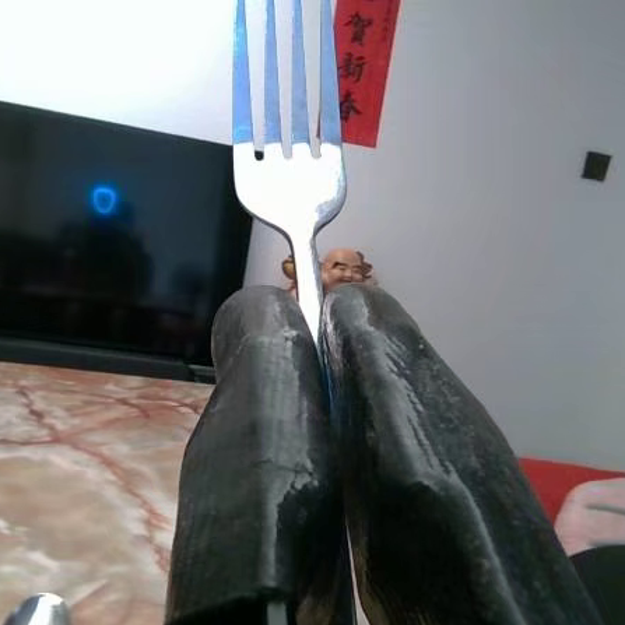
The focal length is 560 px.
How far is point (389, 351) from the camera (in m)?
0.071
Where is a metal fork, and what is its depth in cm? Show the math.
Location: (297, 192)
Edge pixels: (235, 175), (344, 172)
Span in pixels = sqrt((344 - 235)**2 + (175 - 172)**2) = 109 px
Physical span ~ 2.2 cm
Depth = focal length * physical span / span in pixels = 560 * 2.2 / 109 = 11.3 cm
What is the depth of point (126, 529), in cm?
47.3
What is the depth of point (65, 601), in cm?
37.1
